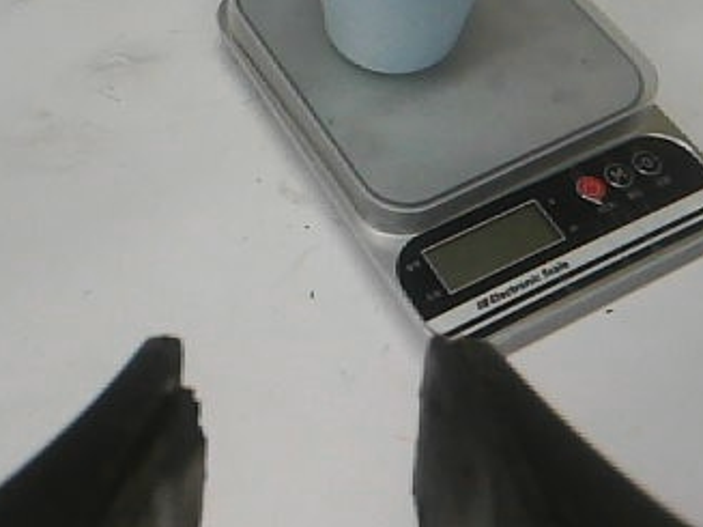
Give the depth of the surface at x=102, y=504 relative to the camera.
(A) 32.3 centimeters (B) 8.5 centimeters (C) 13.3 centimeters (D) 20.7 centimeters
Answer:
(B) 8.5 centimeters
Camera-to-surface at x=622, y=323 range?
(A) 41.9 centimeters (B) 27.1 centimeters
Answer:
(A) 41.9 centimeters
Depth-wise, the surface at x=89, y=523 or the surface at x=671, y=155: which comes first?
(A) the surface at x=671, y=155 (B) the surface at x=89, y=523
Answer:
(B) the surface at x=89, y=523
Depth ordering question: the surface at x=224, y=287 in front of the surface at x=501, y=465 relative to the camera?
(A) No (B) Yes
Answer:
(A) No
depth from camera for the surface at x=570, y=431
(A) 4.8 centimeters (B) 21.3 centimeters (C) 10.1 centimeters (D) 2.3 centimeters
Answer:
(C) 10.1 centimeters
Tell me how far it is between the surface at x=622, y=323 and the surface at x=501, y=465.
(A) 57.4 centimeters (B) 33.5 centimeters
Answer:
(B) 33.5 centimeters
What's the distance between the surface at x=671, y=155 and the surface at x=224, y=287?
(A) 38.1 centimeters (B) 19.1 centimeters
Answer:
(B) 19.1 centimeters
